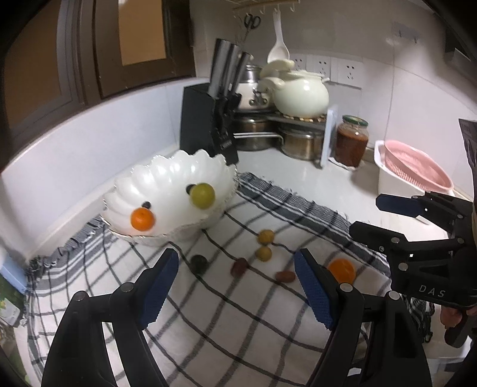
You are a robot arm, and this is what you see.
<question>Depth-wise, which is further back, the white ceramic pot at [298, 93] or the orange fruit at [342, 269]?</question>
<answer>the white ceramic pot</answer>
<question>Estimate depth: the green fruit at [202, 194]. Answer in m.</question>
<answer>0.333 m</answer>
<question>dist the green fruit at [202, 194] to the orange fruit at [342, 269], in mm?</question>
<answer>262 mm</answer>
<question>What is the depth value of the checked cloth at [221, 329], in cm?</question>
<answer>18.8 cm</answer>
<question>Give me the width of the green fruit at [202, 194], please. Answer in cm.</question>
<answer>4.6 cm</answer>
